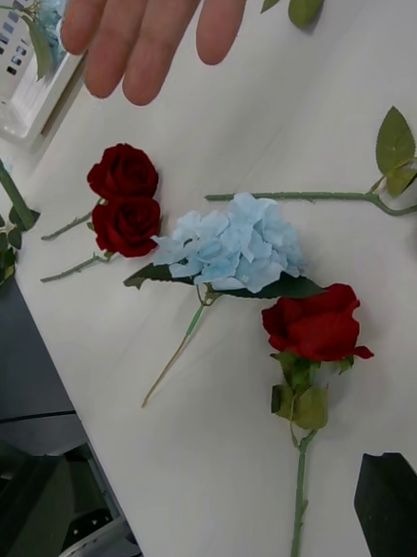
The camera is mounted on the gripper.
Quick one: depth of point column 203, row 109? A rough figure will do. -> The depth is 50 centimetres.
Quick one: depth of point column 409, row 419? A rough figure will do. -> The depth is 30 centimetres.
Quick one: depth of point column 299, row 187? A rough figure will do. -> The depth is 39 centimetres.
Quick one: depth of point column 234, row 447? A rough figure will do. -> The depth is 38 centimetres.
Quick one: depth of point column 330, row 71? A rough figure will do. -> The depth is 40 centimetres.
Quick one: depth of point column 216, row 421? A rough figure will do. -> The depth is 40 centimetres.
